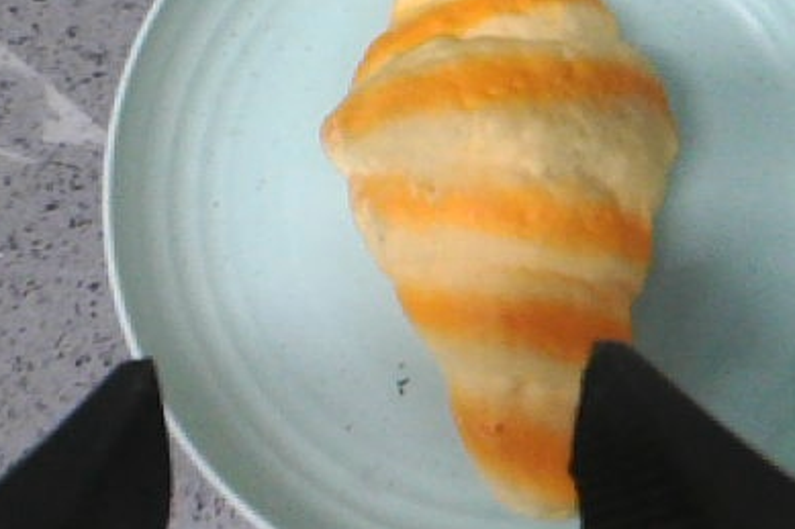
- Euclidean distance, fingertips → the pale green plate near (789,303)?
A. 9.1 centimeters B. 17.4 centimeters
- B.
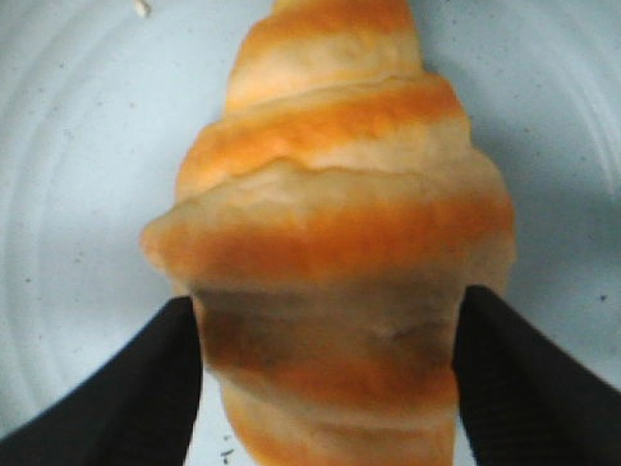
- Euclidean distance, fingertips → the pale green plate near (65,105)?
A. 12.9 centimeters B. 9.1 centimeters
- B.
